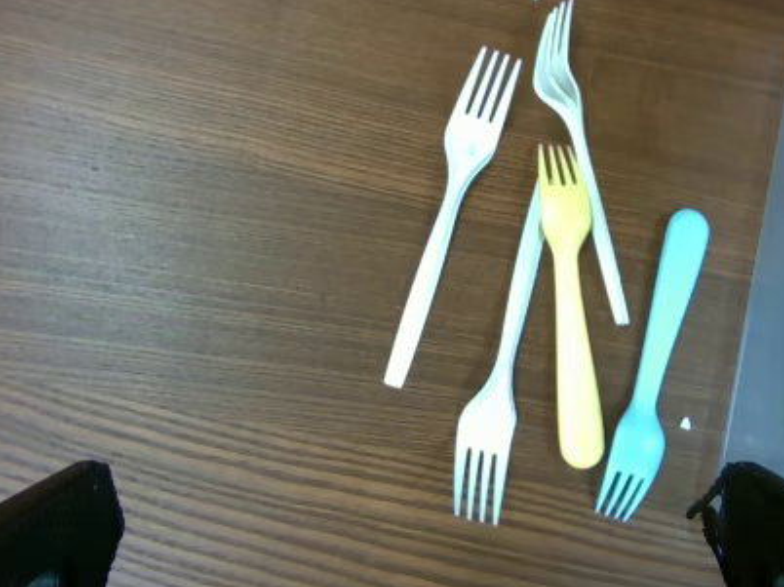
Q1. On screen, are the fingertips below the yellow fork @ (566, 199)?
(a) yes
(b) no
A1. a

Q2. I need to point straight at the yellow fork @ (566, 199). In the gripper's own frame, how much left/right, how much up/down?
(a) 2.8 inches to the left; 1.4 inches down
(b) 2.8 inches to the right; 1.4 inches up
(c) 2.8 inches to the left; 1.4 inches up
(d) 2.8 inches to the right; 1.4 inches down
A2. d

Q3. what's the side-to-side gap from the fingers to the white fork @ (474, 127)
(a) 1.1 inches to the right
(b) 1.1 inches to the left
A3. a

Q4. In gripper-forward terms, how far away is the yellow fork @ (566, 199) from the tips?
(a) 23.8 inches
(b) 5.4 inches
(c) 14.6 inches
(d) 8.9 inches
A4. d

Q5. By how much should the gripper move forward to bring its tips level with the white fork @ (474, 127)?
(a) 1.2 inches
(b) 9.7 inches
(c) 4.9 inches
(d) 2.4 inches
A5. b

